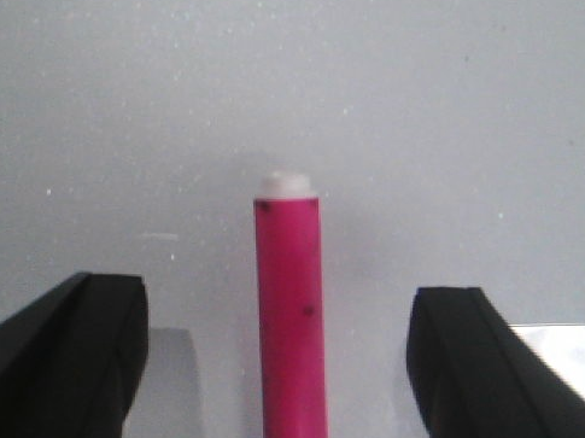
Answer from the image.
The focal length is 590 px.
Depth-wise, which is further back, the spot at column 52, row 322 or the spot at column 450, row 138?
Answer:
the spot at column 450, row 138
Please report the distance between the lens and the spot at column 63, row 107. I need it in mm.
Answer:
151 millimetres
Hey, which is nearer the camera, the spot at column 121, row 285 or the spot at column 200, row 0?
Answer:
the spot at column 121, row 285
